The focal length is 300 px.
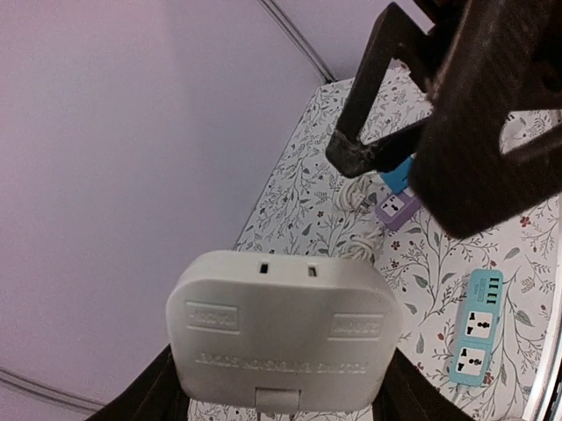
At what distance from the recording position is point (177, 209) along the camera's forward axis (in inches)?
26.54

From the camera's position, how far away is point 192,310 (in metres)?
0.071

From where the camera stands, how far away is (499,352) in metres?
0.291

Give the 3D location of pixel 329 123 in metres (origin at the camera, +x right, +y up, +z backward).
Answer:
(0.144, 0.234, -0.814)

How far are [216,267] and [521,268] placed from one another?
44.8 cm

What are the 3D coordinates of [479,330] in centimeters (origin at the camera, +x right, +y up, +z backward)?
(25.9, -16.0, -30.5)

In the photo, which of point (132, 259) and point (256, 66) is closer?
point (132, 259)

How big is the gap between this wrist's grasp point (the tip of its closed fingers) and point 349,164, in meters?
0.082

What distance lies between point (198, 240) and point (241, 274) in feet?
2.207

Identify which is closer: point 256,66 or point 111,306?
point 111,306

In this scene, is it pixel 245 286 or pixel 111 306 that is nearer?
pixel 245 286

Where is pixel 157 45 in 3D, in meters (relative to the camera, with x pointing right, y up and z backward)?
(-0.287, 0.383, -0.603)

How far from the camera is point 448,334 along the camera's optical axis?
13.91 inches

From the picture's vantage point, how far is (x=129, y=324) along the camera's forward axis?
0.594 metres

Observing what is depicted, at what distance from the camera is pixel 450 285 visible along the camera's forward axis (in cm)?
39.1

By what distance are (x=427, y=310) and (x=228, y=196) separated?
0.542 meters

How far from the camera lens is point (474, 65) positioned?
33 mm

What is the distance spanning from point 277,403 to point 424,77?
14.0 cm

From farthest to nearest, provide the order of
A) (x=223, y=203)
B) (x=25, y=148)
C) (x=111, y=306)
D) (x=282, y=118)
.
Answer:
(x=282, y=118)
(x=223, y=203)
(x=111, y=306)
(x=25, y=148)

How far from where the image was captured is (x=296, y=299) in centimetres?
6.9

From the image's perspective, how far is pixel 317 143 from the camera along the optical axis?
797 millimetres

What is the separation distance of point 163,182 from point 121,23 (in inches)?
15.60

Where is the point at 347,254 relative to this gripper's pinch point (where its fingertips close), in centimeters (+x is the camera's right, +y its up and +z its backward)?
(12.9, -3.8, -45.5)

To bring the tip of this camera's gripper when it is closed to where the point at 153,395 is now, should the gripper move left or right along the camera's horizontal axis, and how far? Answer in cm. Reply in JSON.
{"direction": "left", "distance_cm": 3.3}

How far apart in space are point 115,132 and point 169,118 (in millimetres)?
132

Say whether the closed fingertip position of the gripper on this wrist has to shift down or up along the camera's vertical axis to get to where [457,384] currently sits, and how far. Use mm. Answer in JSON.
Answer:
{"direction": "down", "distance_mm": 187}

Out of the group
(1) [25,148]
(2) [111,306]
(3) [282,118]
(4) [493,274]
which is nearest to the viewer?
(4) [493,274]
